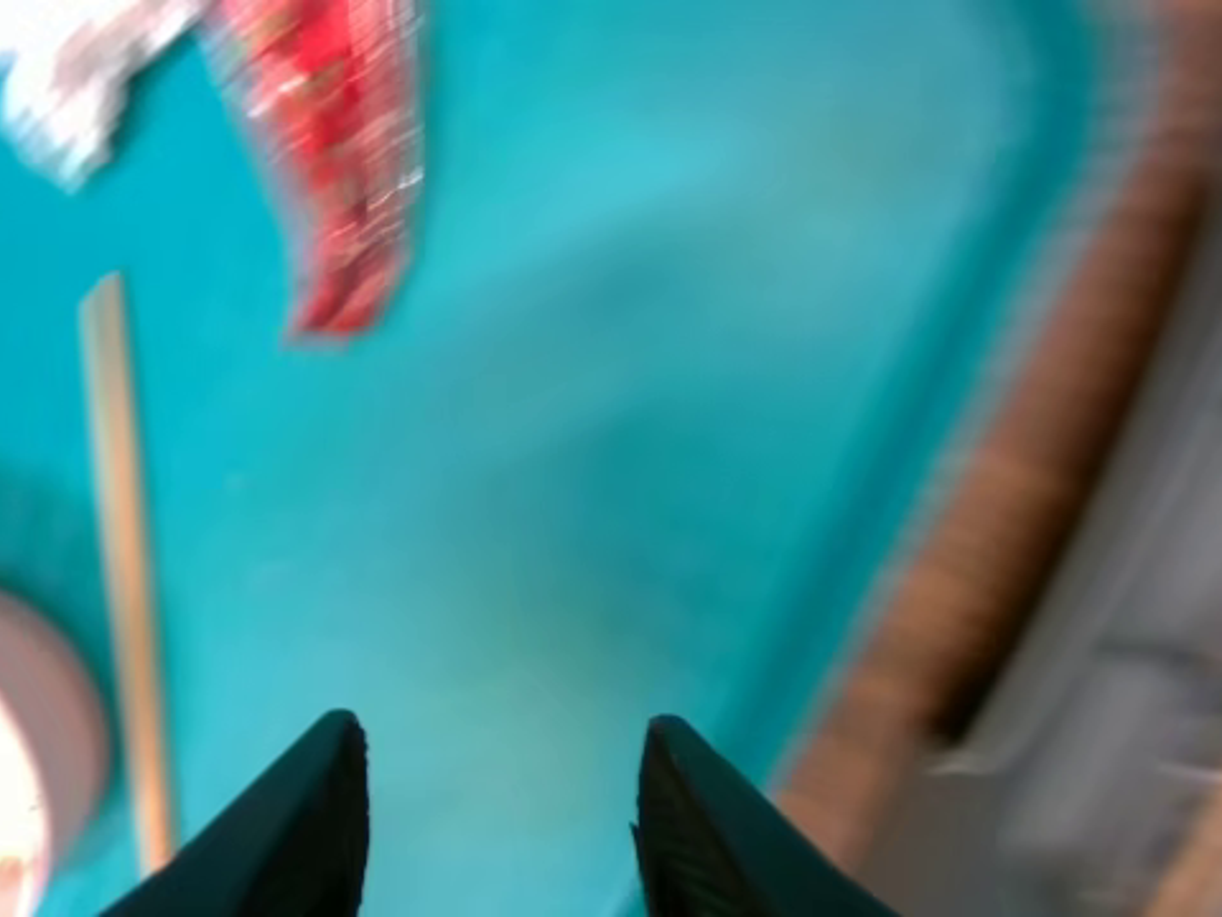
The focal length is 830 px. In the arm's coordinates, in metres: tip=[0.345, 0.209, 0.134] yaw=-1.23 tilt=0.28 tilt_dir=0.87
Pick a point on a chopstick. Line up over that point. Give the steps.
Chopstick: at (108, 373)
Going straight down, the gripper lands at: (572, 490)
Offset right in the image ≈ -0.138 m
Offset up in the image ≈ 0.029 m
Image right, in the arm's axes = (cos(yaw), sin(yaw)) = (cos(-1.23), sin(-1.23)) = (0.334, -0.942)
Image up, in the arm's axes = (-sin(yaw), cos(yaw)) = (0.942, 0.334)
Move = offset right × image right + offset up × image up = -0.138 × (0.334, -0.942) + 0.029 × (0.942, 0.334) = (-0.019, 0.140) m
New position = tip + move = (0.345, 0.209) + (-0.019, 0.140) = (0.326, 0.349) m
Length of the move = √((-0.019)² + 0.140²) = 0.141 m
Lined up before moving (within 0.02 m)? 0.141 ≥ 0.02, so no
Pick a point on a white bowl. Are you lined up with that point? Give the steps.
White bowl: at (6, 734)
Going straight down, the gripper lands at: (572, 490)
Offset right in the image ≈ -0.147 m
Offset up in the image ≈ -0.064 m
Image right, in the arm's axes = (cos(yaw), sin(yaw)) = (cos(-1.23), sin(-1.23)) = (0.334, -0.942)
Image up, in the arm's axes = (-sin(yaw), cos(yaw)) = (0.942, 0.334)
Move = offset right × image right + offset up × image up = -0.147 × (0.334, -0.942) + (-0.064) × (0.942, 0.334) = (-0.109, 0.117) m
New position = tip + move = (0.345, 0.209) + (-0.109, 0.117) = (0.236, 0.326) m
Length of the move = √((-0.109)² + 0.117²) = 0.160 m
Lined up (within 0.02 m)? 0.160 ≥ 0.02, so no
